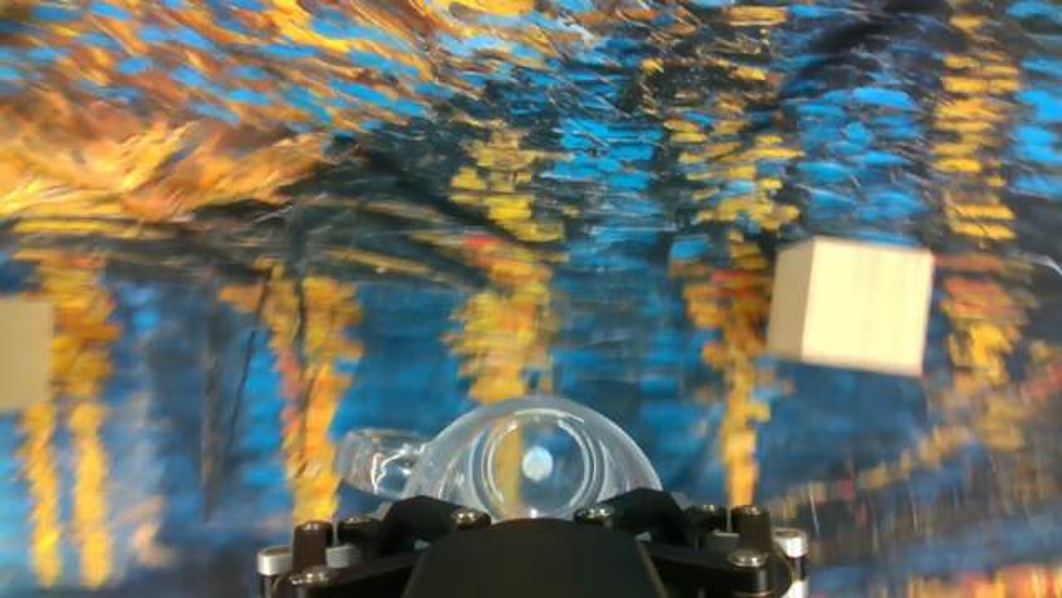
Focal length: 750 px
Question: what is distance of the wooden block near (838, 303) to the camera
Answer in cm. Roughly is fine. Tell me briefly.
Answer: Close to 37 cm.

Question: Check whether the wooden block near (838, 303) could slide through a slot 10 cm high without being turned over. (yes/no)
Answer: yes

